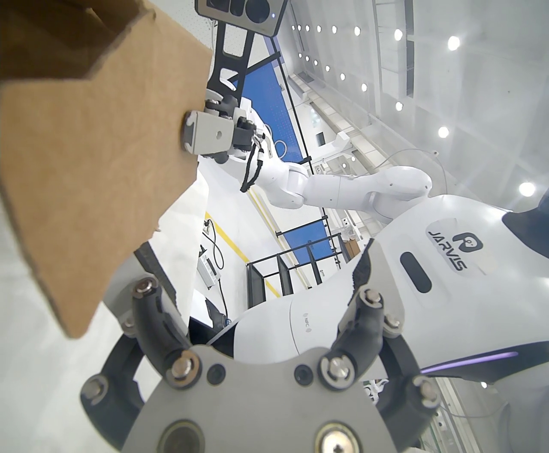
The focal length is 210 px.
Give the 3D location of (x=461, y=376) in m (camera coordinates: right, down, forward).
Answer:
(0.300, 0.221, 0.278)

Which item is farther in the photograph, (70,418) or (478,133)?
(478,133)

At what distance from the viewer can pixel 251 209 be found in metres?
3.41

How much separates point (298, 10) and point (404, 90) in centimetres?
340.4

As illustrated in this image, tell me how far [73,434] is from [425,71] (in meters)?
5.23

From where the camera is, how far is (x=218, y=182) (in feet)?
8.30

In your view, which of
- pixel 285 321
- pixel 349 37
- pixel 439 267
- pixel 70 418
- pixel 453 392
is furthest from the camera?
pixel 349 37

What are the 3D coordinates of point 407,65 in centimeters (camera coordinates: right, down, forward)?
(275.4, -311.6, 361.6)

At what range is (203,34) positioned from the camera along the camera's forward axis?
2194mm

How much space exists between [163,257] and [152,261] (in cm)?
32.1

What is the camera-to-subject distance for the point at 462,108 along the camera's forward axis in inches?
117.79

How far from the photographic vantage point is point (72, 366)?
19.2 cm

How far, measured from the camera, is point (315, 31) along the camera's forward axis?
5.08 metres

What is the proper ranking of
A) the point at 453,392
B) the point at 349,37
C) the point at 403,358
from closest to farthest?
1. the point at 403,358
2. the point at 453,392
3. the point at 349,37

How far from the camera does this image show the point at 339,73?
16.967ft

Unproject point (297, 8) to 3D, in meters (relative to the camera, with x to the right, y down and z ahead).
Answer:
(0.875, -5.508, 4.722)

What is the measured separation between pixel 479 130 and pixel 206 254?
171.89 inches

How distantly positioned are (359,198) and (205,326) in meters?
0.71

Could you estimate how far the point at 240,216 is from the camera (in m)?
2.82

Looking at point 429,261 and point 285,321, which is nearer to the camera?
point 429,261

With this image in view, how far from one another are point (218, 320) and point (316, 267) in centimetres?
148.6

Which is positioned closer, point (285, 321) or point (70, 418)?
point (70, 418)

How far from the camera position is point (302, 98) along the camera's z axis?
5.70 meters
